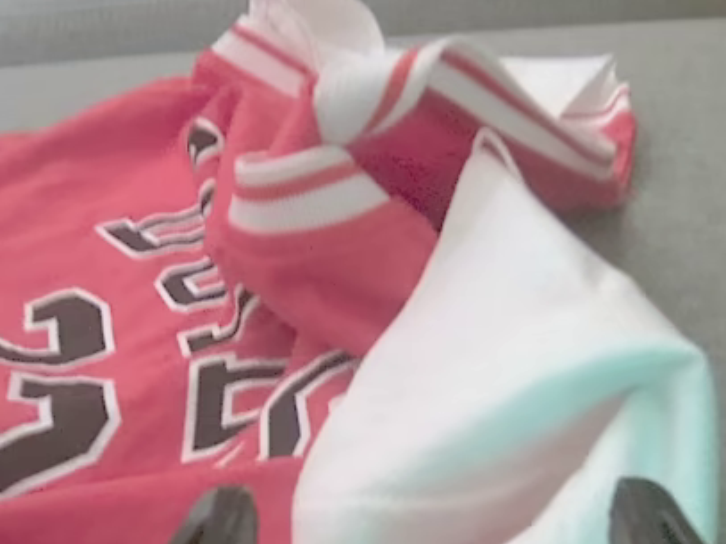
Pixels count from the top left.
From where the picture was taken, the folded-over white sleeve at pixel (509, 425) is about 155 millimeters away.
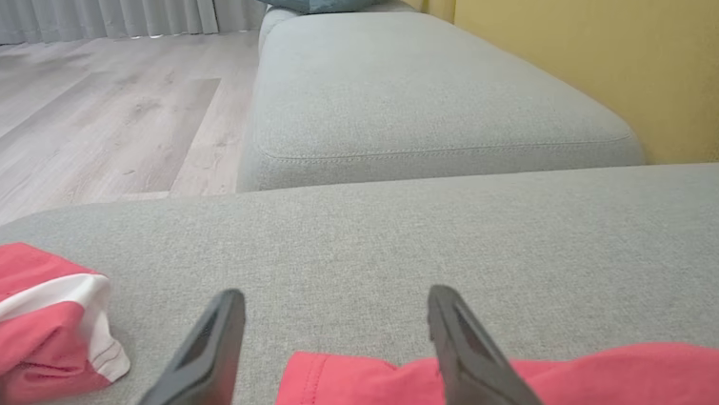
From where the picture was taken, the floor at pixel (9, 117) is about 1854 millimeters away.
